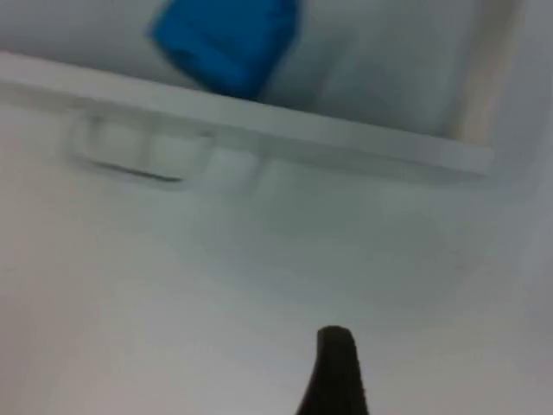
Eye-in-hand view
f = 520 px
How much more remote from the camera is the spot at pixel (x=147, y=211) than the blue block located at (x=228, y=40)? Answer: 4.2 centimeters.
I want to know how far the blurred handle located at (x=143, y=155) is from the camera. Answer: The camera is 29.4 centimeters from the blurred handle located at (x=143, y=155).
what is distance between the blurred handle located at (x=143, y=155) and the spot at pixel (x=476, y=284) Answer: I get 19.7 centimeters.
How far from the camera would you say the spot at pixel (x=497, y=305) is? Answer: Around 29.0 centimeters.
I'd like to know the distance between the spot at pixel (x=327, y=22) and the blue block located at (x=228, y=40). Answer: 8.1 centimeters or so.
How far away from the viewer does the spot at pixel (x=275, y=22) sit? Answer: Close to 25.2 centimeters.
